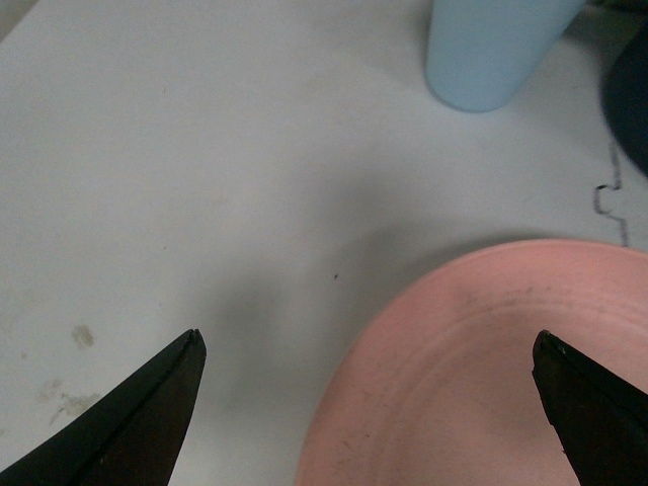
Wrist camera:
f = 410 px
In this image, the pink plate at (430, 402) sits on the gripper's right.
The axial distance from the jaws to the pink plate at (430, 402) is 1.5 inches.
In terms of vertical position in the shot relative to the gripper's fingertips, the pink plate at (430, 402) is further down.
